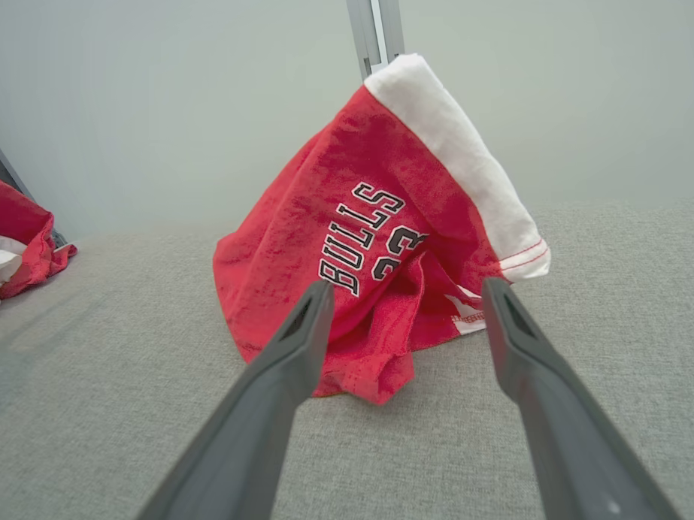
Question: Less than 100 cm between the lens and point (x=304, y=86)? (Y/N)
Answer: Y

Question: Point (x=528, y=493) or point (x=560, y=294), farther from camera?
Answer: The more distant is point (x=560, y=294).

Question: I need the actual distance from point (x=304, y=86) to point (x=347, y=156), not the on-screen one.
Answer: Roughly 57.6 cm.

Question: the depth at point (x=207, y=267)?
Answer: Point (x=207, y=267) sits about 38.9 cm away.

Question: What is the distance between the camera and point (x=163, y=160)?
Answer: Looks like 88.4 cm.

Question: How far into the scene is point (x=347, y=156), counting from the camera?
Answer: Approximately 18.3 cm.

Question: Is point (x=382, y=359) less than 30 cm out from the lens? (Y/N)
Answer: Y

